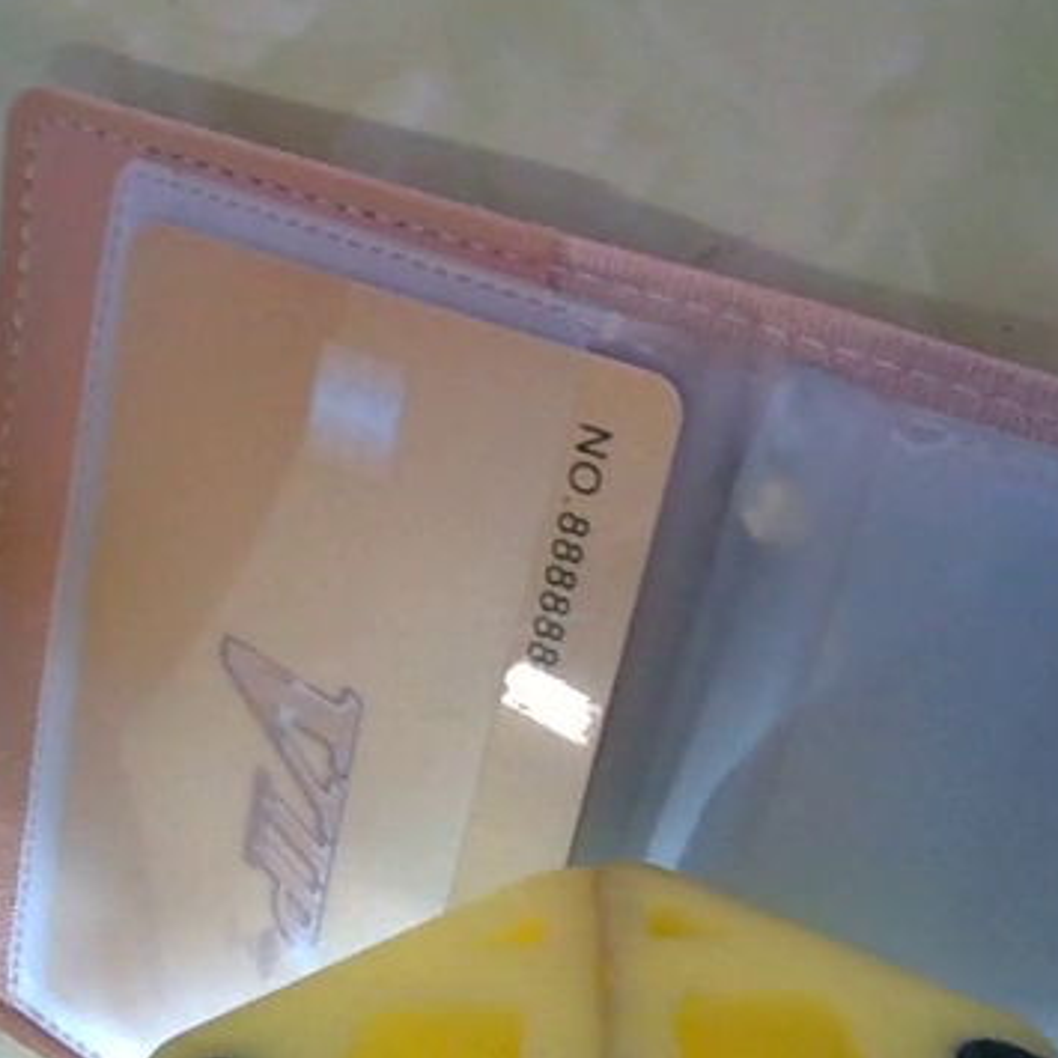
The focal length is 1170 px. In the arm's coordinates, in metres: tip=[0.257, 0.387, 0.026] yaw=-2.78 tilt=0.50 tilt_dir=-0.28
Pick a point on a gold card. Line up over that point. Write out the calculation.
Gold card: pixel (359, 645)
Where the gripper would land: (637, 870)
Error right in the image ~ -0.026 m
Error up in the image ~ 0.018 m
Image right, in the arm's axes = (cos(yaw), sin(yaw)) = (cos(-2.78), sin(-2.78)) = (-0.935, -0.354)
Image up, in the arm's axes = (-sin(yaw), cos(yaw)) = (0.354, -0.935)
Move = error right * image right + error up * image up = -0.026 * (-0.935, -0.354) + 0.018 * (0.354, -0.935) = (0.031, -0.008) m
Goal = tip + move = (0.257, 0.387) + (0.031, -0.008) = (0.288, 0.379) m
Distance to move = sqrt(0.031**2 + (-0.008)**2) = 0.032 m
Lined up to begin with (within 0.02 m)? 0.032 >= 0.02, so no
